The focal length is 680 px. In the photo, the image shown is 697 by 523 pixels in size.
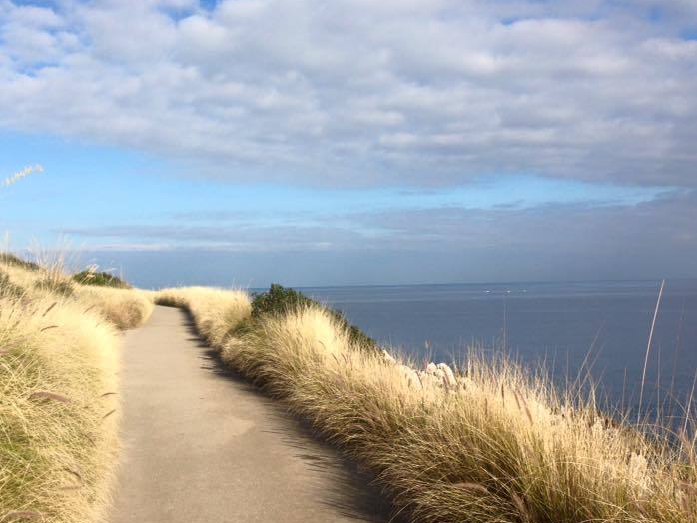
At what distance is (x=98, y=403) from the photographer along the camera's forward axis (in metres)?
7.49

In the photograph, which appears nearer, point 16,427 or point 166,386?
point 16,427

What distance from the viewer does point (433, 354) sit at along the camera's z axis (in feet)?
86.3

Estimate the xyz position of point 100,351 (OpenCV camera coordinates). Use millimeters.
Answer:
(-3750, 1368, 10204)

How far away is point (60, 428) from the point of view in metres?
5.35

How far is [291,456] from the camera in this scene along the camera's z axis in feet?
23.3

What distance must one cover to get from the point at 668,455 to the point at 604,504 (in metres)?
1.00

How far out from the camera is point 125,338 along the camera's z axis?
740 inches

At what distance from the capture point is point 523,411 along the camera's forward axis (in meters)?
5.23

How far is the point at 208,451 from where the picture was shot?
741 centimetres

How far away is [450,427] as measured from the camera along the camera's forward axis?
18.8 feet

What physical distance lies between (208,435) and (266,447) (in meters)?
1.00

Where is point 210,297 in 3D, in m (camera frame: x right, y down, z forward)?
(-5.70, 1.51, 27.94)

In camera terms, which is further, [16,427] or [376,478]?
[376,478]

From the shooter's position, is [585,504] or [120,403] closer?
[585,504]

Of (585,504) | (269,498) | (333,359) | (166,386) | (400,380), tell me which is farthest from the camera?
(166,386)

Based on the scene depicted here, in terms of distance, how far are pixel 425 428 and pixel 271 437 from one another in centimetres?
245

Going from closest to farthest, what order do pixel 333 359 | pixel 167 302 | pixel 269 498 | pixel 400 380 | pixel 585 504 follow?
pixel 585 504, pixel 269 498, pixel 400 380, pixel 333 359, pixel 167 302

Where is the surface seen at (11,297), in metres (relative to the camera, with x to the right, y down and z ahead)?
(-4.69, 0.51, 9.33)

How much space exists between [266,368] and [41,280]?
8.09 meters

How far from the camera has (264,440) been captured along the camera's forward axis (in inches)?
305

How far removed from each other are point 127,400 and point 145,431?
203 centimetres

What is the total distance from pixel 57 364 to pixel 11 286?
16.3 feet
